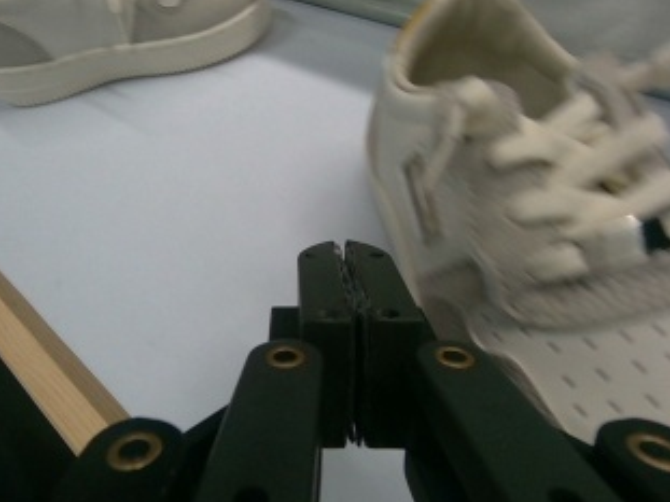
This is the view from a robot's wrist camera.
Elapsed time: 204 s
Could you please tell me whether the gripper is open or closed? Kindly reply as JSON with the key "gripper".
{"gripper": "closed"}
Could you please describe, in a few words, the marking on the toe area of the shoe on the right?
Rows of small perforations
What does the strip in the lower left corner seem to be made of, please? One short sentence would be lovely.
It seems to be made of light-coloured wood.
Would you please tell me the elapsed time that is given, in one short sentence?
The elapsed time is 204 seconds.
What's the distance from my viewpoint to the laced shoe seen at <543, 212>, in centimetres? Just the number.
12
